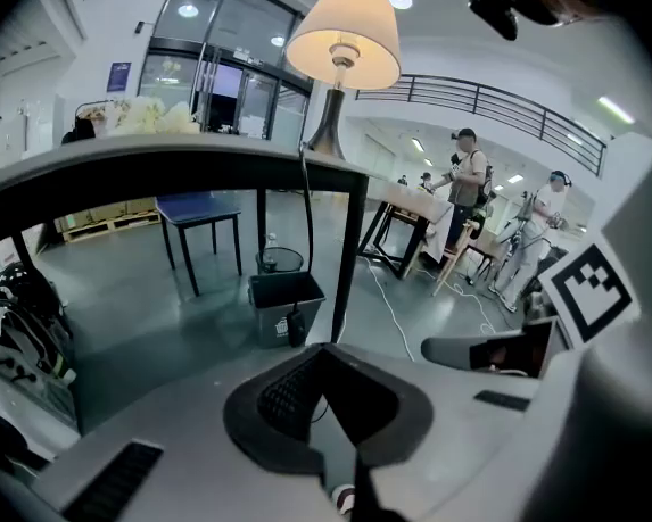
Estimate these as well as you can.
[request] How far is pixel 341,177 from pixel 278,274, in m? Digits only.
[reply] 0.459
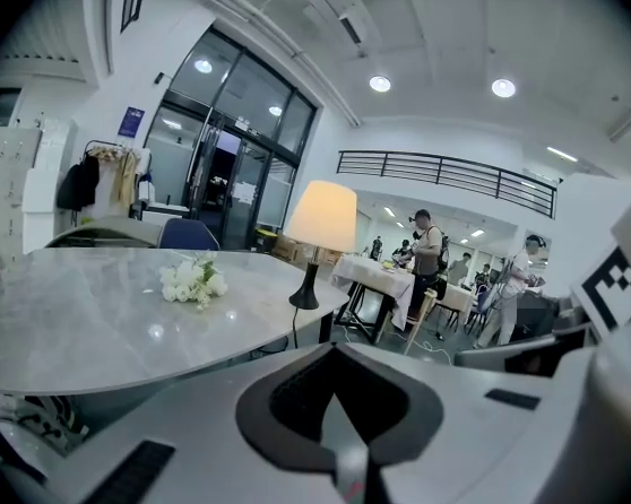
[request] How far is pixel 325,269 from pixel 193,148, in m? Digits only.
[reply] 3.802
